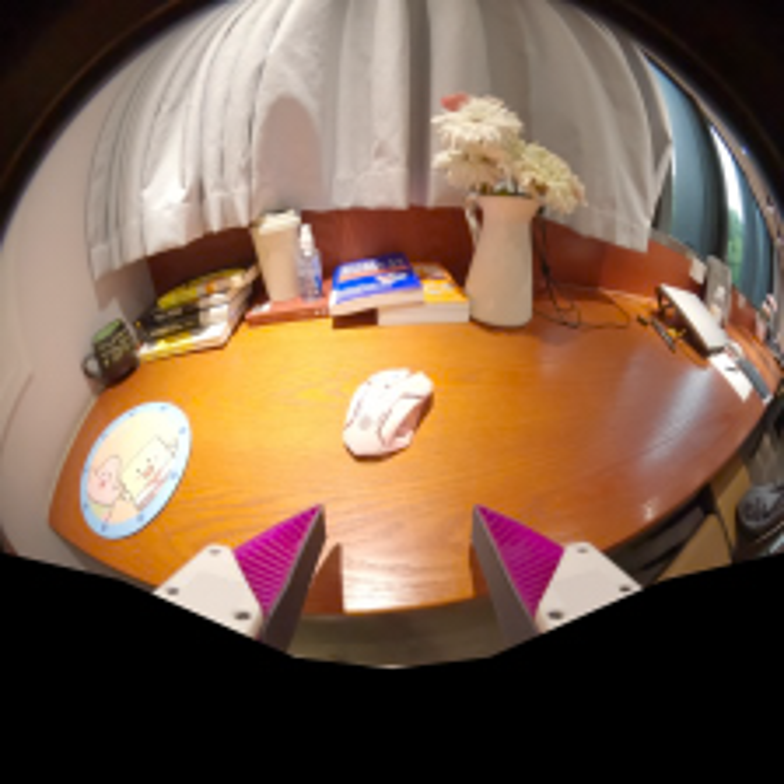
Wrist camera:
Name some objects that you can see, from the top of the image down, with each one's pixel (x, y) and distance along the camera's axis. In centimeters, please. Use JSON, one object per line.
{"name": "white paper cup", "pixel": [274, 236], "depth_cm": 43.3}
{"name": "clear spray bottle", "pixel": [309, 264], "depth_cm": 46.4}
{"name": "yellow book", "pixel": [232, 278], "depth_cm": 45.3}
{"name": "white flower vase", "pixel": [498, 281], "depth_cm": 44.0}
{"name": "blue book", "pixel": [358, 285], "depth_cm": 48.8}
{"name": "yellow book", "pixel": [442, 299], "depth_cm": 47.5}
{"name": "red book", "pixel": [292, 309], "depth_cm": 49.3}
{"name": "yellow book", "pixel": [201, 337], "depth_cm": 43.8}
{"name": "white computer mouse", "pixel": [386, 411], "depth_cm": 28.1}

